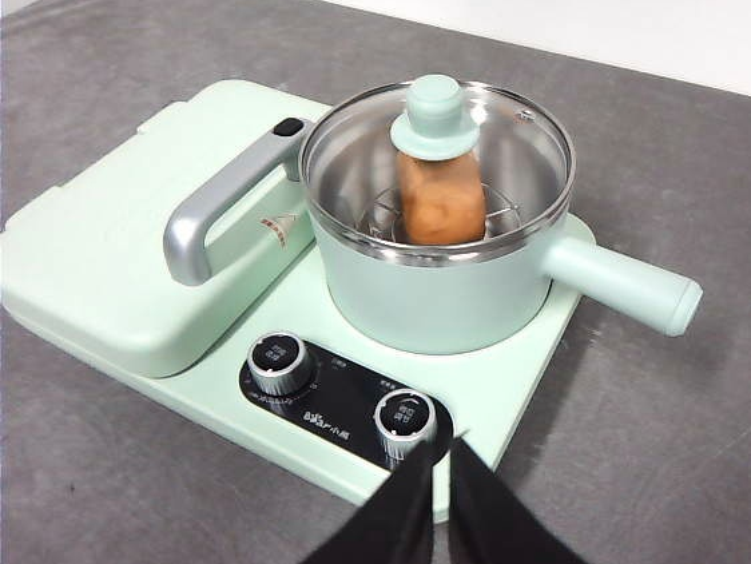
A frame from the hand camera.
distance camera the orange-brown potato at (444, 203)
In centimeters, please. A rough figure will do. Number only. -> 34
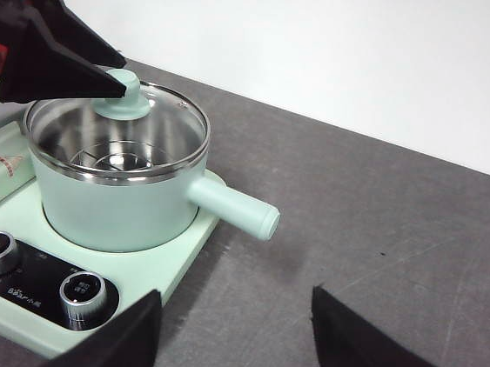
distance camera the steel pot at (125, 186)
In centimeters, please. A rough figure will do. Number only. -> 30
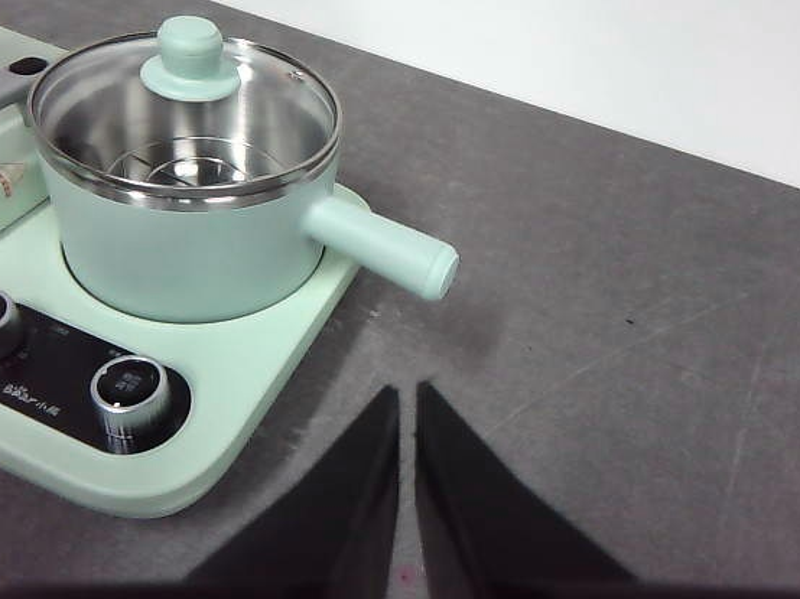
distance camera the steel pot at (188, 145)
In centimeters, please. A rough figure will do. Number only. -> 40
